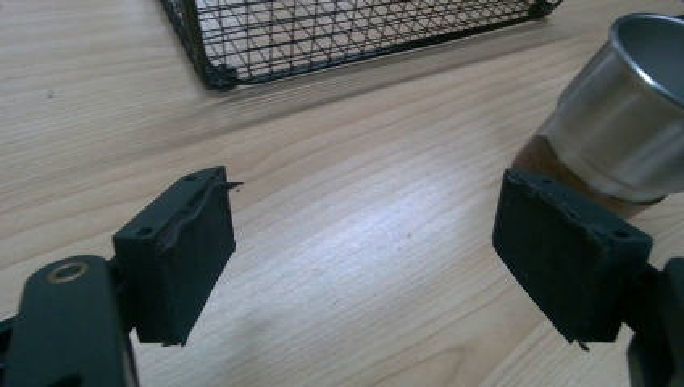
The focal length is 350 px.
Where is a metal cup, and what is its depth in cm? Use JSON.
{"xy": [625, 113], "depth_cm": 14.0}
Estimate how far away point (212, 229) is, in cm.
9.2
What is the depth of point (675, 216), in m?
0.208
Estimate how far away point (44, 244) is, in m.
0.144
